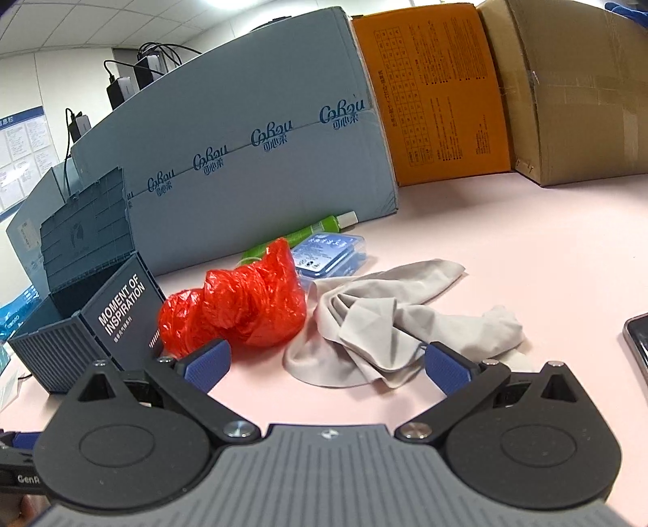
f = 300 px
Operator: Which is more close to camera, pixel column 544, row 383 or pixel column 215, row 290?
Robot: That's pixel column 544, row 383.
Operator: How far does the camera sit from pixel column 170, row 167?
Robot: Around 35.5 centimetres.
Operator: Looking at this photo, what's the depth of pixel column 449, row 440?
Robot: It's about 5.0 centimetres away.
Operator: Is pixel column 270, row 312 set back farther from the camera than pixel column 103, row 96?
Robot: No
Operator: depth from camera for pixel column 322, row 20
Robot: It's roughly 25.8 centimetres from the lens.
Operator: what's the real distance pixel column 170, row 167 to pixel column 544, row 383
Robot: Roughly 43.5 centimetres in a straight line.
Operator: Roughly how far is pixel column 270, row 312 from pixel column 103, row 96 in the actual scene?
Robot: My estimate is 347.7 centimetres.
